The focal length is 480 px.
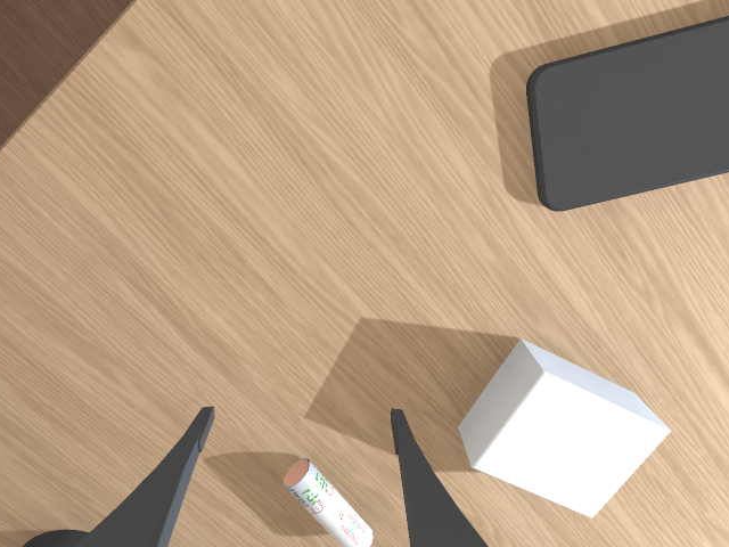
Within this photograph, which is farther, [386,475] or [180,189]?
[386,475]

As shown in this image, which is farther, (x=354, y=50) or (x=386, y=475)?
(x=386, y=475)

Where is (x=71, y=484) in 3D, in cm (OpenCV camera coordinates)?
(-19.2, 13.8, 30.7)

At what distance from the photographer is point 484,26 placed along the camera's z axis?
22.3 centimetres

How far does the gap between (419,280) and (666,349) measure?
150 millimetres

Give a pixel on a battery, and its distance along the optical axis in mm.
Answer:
(327,505), 294 mm

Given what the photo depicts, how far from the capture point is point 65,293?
0.856 ft

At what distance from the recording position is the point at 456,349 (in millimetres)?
281

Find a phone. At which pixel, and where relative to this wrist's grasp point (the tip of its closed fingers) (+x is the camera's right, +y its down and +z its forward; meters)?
[680,105], offset (0.165, -0.120, 0.085)

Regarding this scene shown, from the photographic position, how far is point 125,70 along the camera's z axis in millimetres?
223

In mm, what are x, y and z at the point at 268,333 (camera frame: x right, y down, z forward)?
(-55, 34, 273)

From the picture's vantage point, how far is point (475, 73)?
0.753 ft

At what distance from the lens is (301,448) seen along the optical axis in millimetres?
302

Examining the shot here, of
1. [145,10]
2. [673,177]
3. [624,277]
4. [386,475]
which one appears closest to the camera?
[145,10]

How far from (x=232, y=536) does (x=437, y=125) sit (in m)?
0.296

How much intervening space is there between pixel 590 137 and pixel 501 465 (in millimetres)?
175

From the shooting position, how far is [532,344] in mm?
279

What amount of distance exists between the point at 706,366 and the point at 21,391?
0.407 m

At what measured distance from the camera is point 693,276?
26.9 cm

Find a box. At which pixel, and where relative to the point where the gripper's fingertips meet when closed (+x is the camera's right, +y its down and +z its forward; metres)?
(558, 430), offset (0.121, 0.040, 0.113)
